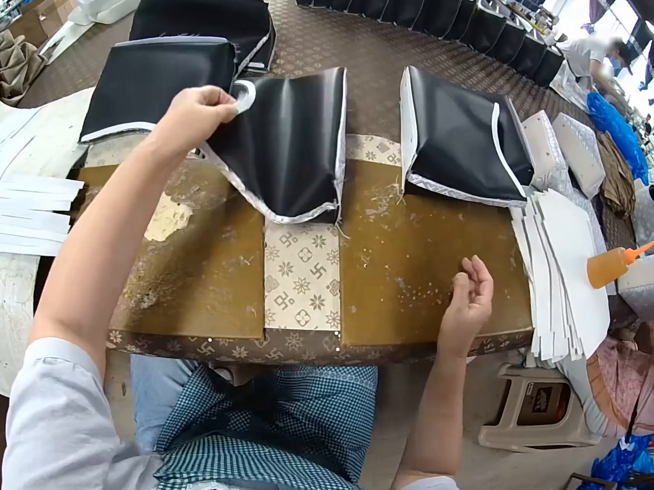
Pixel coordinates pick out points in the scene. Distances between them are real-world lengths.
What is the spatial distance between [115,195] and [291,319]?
270 millimetres

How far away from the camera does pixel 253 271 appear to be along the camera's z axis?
0.403 m

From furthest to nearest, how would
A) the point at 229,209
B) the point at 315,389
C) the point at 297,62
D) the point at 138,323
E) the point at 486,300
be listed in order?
1. the point at 297,62
2. the point at 315,389
3. the point at 229,209
4. the point at 486,300
5. the point at 138,323

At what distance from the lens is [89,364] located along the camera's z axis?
0.565 feet

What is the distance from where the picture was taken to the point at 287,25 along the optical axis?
0.723 m

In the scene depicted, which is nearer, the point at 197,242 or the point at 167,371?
the point at 197,242

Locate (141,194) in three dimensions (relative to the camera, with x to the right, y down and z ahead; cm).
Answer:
(-17.6, -5.0, 23.9)

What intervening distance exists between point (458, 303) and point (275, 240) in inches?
11.05

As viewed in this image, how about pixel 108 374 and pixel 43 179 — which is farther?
pixel 108 374

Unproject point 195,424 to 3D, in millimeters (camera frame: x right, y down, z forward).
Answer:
(-220, 315, 407)

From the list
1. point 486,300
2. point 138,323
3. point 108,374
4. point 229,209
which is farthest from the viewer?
point 108,374

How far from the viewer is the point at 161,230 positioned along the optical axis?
0.397m

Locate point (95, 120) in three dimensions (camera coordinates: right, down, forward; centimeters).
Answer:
(-44.9, -25.6, 41.0)

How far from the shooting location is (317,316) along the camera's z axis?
0.401 meters

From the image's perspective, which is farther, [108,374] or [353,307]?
[108,374]

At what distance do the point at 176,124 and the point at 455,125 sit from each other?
0.456 meters

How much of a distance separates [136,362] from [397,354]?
0.482 meters

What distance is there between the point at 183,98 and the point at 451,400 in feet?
1.678

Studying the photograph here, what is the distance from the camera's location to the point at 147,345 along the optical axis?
1.122 ft

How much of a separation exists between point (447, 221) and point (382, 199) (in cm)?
13.4

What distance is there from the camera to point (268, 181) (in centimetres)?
38.7

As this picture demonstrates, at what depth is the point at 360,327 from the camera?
15.67 inches

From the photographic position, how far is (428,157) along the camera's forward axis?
443 millimetres
